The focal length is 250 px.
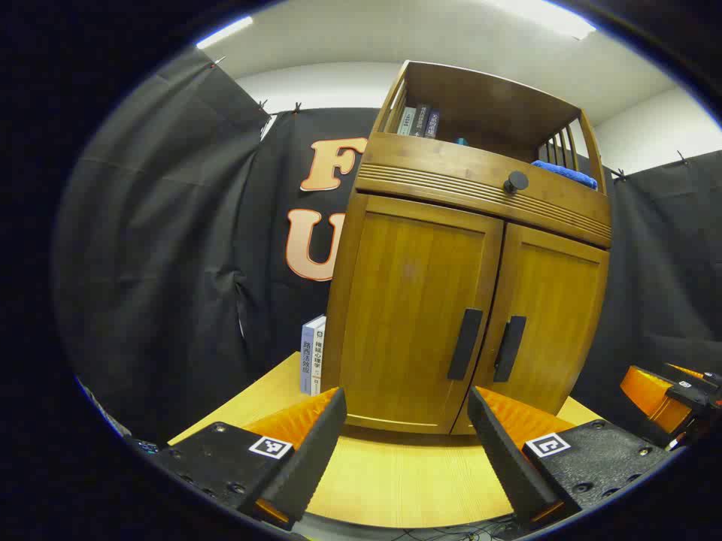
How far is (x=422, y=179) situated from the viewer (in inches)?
14.57

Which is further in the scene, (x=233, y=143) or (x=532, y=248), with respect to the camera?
(x=233, y=143)

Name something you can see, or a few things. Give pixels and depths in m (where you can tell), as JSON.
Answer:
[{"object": "top shelf", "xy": [484, 98]}, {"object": "table", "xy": [394, 482]}, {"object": "round dark knob", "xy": [516, 181], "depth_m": 0.306}, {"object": "blue cloth", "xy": [565, 172], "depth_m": 0.336}]

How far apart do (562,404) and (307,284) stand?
956 mm

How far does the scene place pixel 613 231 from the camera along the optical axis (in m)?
0.29

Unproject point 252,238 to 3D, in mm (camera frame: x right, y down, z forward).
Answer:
(-471, -153, 954)

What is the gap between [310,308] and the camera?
3.149ft

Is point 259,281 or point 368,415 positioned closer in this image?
point 368,415

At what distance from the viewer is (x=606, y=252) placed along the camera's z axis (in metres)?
0.30

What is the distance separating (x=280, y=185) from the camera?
37.78 inches

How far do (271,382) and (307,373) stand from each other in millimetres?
146

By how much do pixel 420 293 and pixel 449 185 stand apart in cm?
21.2

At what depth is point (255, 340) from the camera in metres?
1.01

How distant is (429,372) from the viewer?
1.234 ft

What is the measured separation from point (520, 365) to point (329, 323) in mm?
363

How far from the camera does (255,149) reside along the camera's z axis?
0.92 meters

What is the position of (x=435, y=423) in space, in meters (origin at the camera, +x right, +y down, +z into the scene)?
(0.133, 0.357, 0.382)
